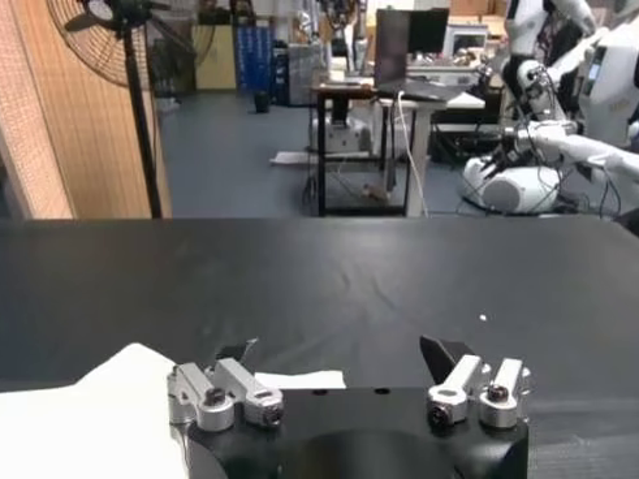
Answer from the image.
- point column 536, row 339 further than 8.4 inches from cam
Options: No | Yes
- Yes
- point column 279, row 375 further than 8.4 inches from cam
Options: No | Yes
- Yes
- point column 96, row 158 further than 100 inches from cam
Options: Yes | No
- No
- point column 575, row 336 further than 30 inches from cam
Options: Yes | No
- No
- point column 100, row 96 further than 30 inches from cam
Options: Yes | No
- Yes
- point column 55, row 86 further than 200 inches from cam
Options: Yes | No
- No
